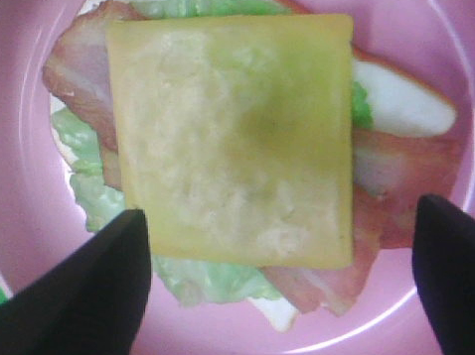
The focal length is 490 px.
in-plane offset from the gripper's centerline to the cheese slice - 12 mm to the left, 13 mm up
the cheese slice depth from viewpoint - 166 mm
